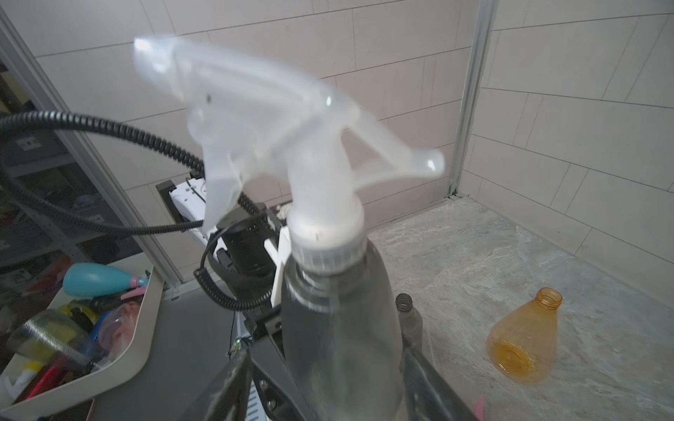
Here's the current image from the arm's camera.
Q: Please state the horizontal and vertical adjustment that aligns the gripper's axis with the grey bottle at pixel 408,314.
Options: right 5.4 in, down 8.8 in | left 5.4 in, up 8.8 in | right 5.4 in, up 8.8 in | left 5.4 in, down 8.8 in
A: right 5.4 in, down 8.8 in
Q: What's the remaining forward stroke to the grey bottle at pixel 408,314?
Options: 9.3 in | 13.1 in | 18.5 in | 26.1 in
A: 9.3 in
